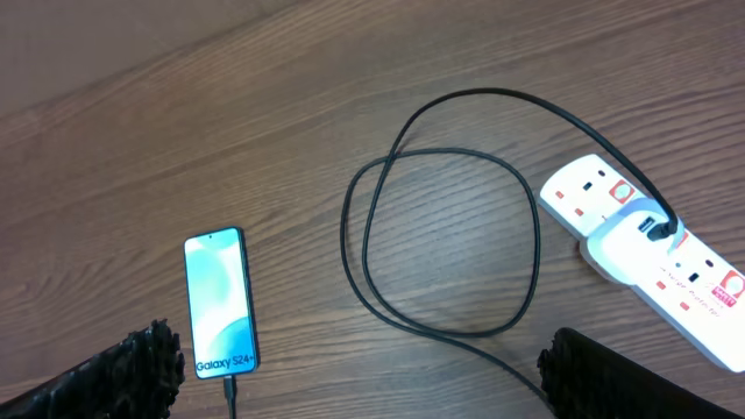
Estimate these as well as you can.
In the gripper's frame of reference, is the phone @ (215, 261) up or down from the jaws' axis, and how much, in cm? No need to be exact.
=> 16cm down
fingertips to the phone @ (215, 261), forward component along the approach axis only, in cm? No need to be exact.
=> roughly 29cm
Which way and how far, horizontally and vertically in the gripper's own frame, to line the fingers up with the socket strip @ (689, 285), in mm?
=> 260mm to the right and 113mm down
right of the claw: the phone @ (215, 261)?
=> no
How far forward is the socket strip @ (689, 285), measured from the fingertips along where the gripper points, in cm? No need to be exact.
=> roughly 18cm
